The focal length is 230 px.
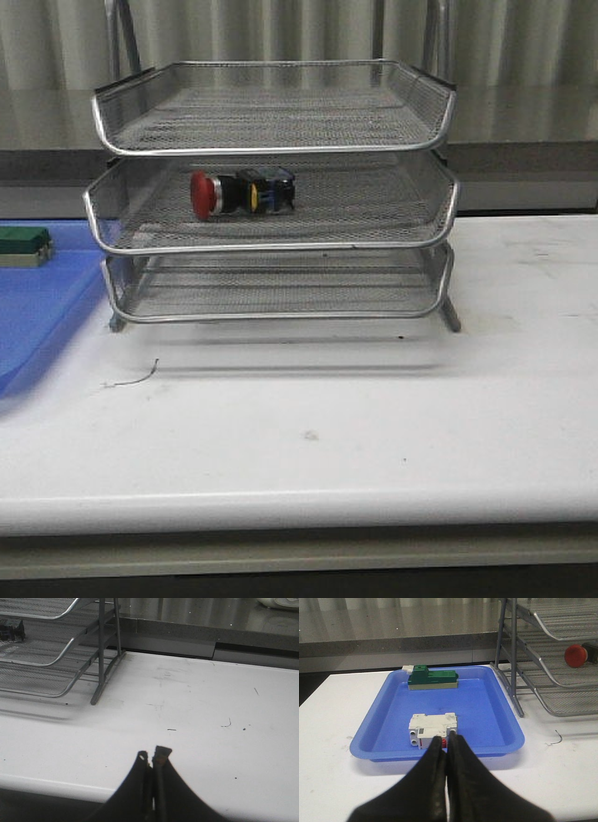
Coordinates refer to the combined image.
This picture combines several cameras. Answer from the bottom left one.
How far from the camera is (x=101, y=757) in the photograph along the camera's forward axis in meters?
0.328

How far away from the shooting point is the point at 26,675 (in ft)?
1.610

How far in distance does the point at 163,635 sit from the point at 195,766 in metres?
0.417

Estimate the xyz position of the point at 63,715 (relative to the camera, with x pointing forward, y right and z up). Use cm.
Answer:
(39.9, -14.6, -1.9)

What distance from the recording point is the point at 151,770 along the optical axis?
0.305 ft

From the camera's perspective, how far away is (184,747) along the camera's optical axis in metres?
0.356

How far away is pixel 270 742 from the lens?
38.0 centimetres

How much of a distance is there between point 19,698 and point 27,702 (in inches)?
0.83

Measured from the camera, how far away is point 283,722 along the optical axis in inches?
17.05

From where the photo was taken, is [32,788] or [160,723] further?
[160,723]

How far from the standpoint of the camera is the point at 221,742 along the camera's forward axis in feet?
1.223

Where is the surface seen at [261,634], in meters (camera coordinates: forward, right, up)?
(0.604, 0.295, 0.183)

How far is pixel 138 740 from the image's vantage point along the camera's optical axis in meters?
0.361

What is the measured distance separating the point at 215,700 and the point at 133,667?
0.225 m

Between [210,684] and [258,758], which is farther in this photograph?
[210,684]

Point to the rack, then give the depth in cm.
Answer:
[70,644], 34.2 cm

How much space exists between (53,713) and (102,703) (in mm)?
89

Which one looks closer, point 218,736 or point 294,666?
point 218,736
